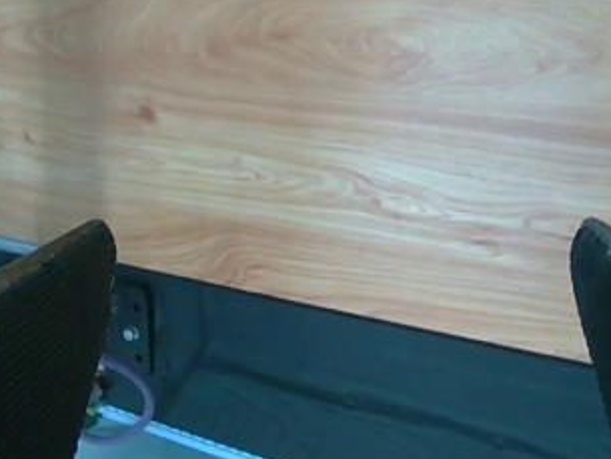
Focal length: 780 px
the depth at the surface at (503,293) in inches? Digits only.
17.2
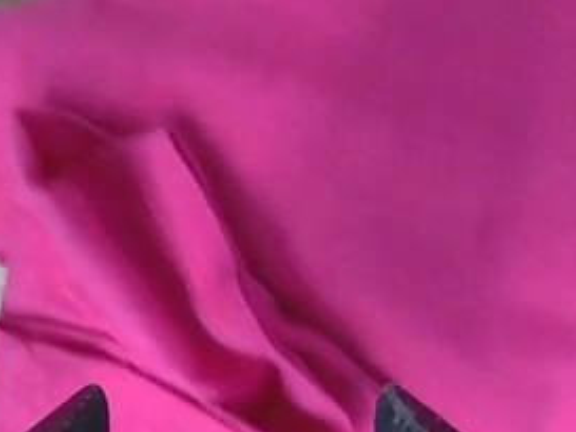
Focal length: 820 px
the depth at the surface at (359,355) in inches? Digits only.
7.4
